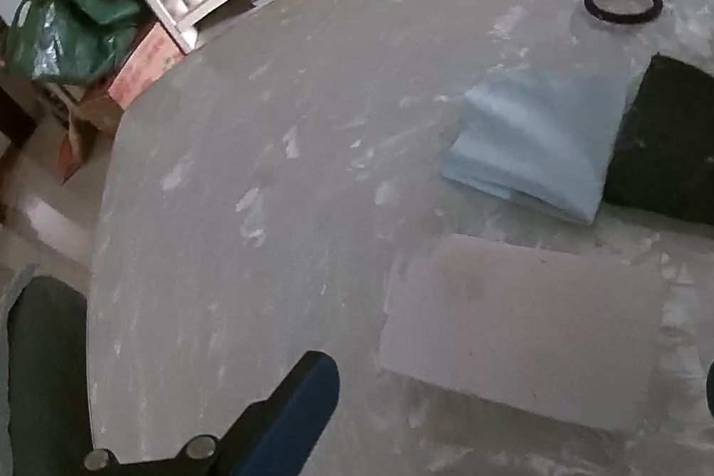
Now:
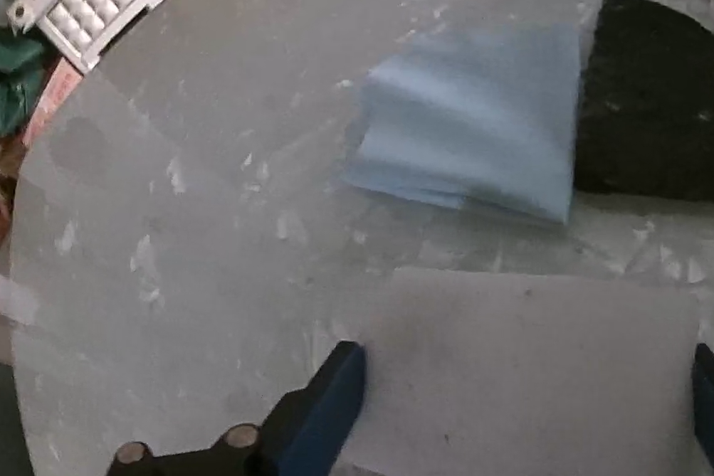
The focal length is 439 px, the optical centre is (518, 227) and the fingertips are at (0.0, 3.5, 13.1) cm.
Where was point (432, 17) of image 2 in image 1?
[518, 55]
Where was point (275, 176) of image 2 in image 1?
[379, 159]
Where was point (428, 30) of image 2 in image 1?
[513, 66]
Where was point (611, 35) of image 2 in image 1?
[652, 89]
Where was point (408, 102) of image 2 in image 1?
[492, 121]
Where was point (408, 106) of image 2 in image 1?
[492, 124]
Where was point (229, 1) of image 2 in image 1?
[343, 4]
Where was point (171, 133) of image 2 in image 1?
[290, 109]
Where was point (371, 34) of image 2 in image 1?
[468, 60]
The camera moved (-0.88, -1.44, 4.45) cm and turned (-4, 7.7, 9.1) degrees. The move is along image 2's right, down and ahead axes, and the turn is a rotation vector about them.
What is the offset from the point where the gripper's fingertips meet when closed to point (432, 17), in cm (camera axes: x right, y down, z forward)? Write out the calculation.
In image 1: (518, 55)
Lens distortion: too large to triangulate
Depth by eye ≈ 16.5 cm
Right of the camera ≈ -3.6 cm
Down from the camera ≈ -8.7 cm
From the fingertips = (right, down, depth) - fingertips = (-3.6, -8.7, 16.5) - (0.0, 3.5, 13.1) = (-3.6, -12.2, 3.4) cm
Would closing now pinch that exact spot? no
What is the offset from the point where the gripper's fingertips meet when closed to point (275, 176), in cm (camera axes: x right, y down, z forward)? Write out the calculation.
In image 1: (379, 159)
Lens distortion: too large to triangulate
Depth by eye ≈ 14.2 cm
Right of the camera ≈ -8.9 cm
Down from the camera ≈ -1.8 cm
From the fingertips = (right, down, depth) - fingertips = (-8.9, -1.8, 14.2) - (0.0, 3.5, 13.1) = (-8.9, -5.3, 1.1) cm
Would closing now pinch that exact spot? no
